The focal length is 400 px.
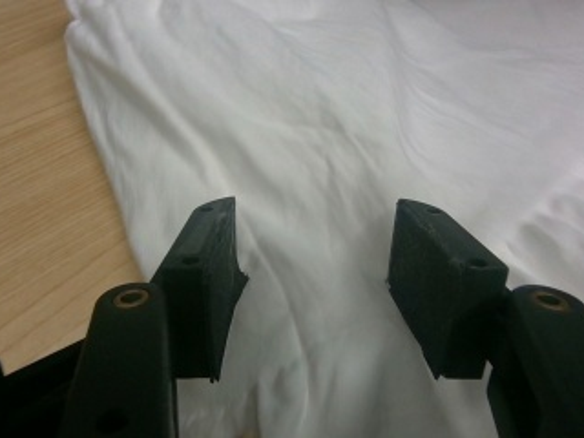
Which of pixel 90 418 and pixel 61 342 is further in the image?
pixel 61 342

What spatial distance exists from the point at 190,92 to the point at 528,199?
0.144m

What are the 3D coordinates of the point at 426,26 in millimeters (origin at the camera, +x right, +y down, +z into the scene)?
(73, -105, 216)

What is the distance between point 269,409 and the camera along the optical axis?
0.300 ft

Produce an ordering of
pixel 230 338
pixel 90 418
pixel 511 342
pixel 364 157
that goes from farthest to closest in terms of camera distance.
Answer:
pixel 364 157 > pixel 230 338 > pixel 511 342 > pixel 90 418

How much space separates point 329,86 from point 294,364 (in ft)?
0.411

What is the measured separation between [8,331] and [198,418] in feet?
0.244

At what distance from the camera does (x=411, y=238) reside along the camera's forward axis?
97mm

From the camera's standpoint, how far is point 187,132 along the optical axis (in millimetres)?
165

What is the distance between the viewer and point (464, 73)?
195 millimetres

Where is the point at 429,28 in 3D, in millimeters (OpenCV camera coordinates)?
(74, -103, 216)

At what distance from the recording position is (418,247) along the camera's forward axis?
93 millimetres

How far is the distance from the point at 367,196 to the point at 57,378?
0.106 m

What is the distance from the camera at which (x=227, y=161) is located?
0.157m

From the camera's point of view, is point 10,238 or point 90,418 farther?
point 10,238

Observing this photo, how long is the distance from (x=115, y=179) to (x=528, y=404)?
0.145m

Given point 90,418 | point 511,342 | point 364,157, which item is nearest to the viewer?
point 90,418

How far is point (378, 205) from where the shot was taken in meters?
0.137

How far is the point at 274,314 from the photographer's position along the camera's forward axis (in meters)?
0.107

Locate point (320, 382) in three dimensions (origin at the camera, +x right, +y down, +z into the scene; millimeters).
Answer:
(7, 39, 95)

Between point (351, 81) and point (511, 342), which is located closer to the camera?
point (511, 342)

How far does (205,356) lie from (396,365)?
0.048 metres

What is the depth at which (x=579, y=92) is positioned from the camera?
0.185m
